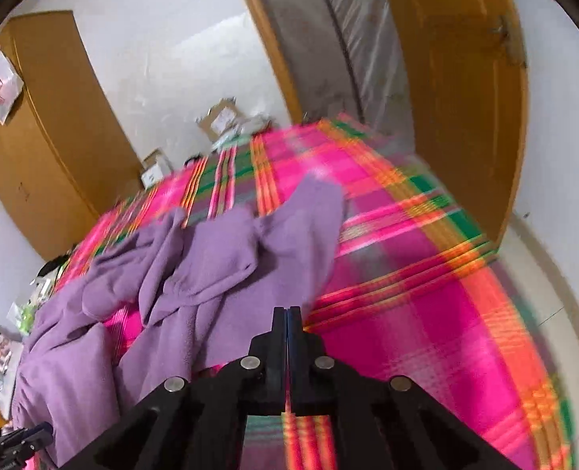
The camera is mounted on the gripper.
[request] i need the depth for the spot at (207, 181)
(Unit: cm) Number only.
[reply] 42.8
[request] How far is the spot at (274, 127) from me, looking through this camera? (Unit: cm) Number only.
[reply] 124.7
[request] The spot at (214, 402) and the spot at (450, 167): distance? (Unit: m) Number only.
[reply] 1.468
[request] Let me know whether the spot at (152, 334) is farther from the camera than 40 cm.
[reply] no
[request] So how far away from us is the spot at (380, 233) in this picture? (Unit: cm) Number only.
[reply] 20.6
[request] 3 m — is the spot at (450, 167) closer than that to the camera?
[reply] yes
